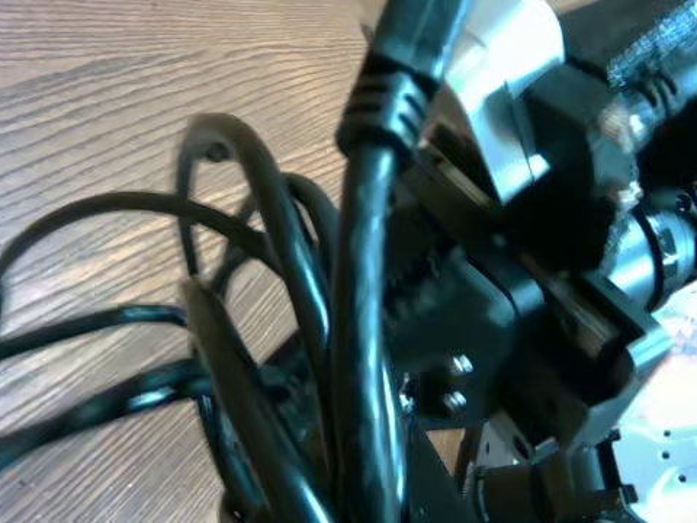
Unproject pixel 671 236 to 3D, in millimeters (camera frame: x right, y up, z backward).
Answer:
(103, 8, -144)

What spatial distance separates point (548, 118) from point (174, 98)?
36.8cm

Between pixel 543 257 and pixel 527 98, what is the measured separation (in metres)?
0.06

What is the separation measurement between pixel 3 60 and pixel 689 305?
1.03m

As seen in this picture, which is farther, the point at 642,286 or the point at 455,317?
the point at 642,286

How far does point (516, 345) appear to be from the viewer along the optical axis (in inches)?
5.01

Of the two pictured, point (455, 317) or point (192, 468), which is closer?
point (455, 317)

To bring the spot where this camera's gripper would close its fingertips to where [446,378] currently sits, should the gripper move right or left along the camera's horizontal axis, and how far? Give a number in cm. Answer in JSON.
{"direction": "right", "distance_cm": 2.4}

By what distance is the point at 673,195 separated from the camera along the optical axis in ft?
0.48

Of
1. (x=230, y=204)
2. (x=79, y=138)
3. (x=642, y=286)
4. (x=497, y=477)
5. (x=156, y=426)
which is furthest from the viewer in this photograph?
(x=497, y=477)

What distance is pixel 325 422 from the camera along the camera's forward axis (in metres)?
0.07

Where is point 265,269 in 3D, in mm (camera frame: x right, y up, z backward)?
(-68, -7, -393)

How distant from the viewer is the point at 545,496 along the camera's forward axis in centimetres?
39.2

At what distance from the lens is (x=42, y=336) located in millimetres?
250

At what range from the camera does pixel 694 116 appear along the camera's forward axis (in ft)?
0.43

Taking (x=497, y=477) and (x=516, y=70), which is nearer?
(x=516, y=70)

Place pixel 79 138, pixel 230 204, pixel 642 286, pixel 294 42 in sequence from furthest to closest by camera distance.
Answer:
pixel 294 42, pixel 230 204, pixel 79 138, pixel 642 286

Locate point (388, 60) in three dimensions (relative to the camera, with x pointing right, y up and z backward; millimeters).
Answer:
(6, 30, -71)

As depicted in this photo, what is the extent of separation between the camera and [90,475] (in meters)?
0.24

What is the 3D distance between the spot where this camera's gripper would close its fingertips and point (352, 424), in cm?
3.1

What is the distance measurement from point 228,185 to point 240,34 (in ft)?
0.66

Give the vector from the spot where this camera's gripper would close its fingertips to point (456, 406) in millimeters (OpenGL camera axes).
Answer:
(29, -11, -49)

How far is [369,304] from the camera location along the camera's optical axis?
0.07m

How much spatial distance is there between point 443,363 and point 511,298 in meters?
0.03

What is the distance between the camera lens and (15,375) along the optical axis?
23.5cm

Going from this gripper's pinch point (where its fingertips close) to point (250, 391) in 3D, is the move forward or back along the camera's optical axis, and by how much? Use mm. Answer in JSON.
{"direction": "back", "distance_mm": 23}
